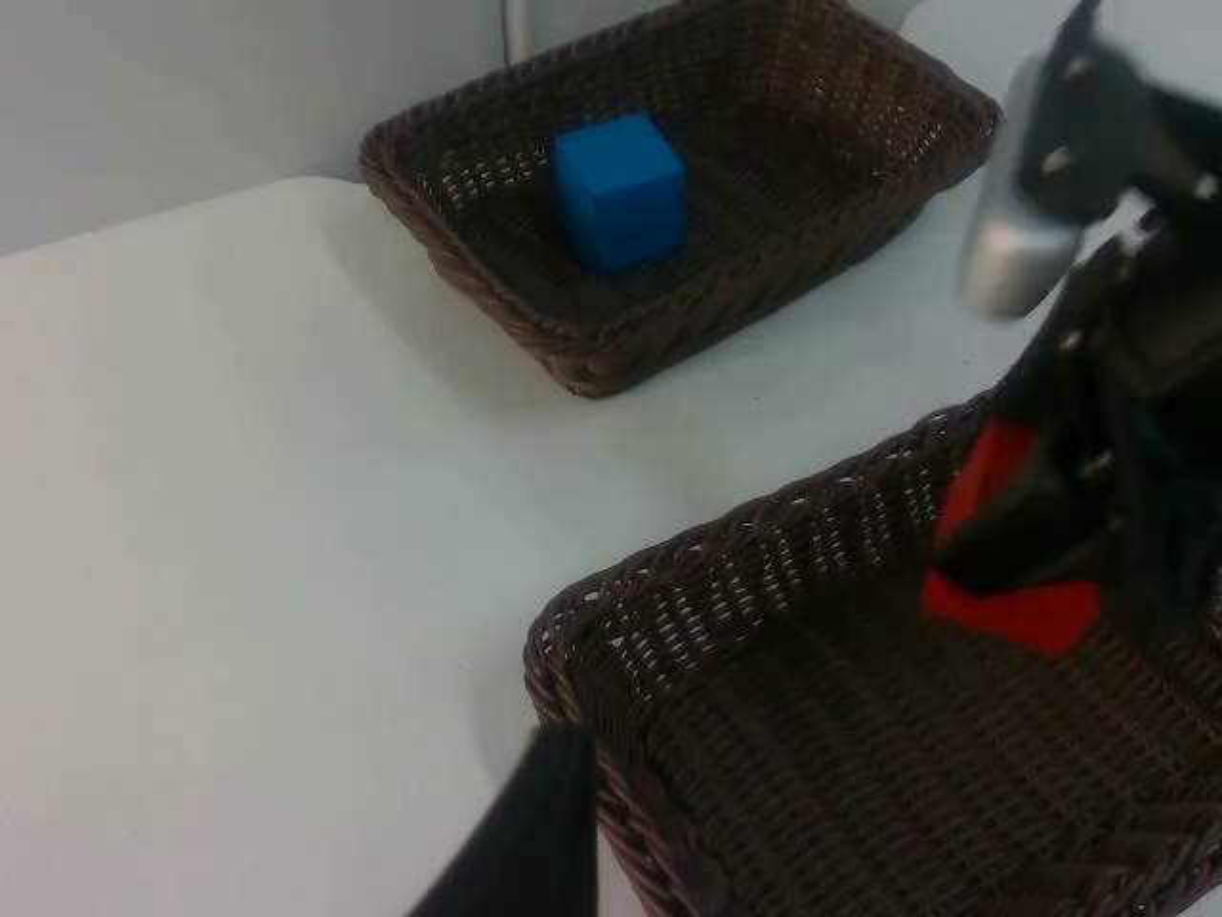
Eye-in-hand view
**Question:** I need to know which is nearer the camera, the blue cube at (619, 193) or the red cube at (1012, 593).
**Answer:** red cube

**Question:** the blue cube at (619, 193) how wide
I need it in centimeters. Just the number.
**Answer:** 6.7

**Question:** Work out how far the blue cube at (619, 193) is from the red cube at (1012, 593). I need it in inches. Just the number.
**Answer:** 11.2

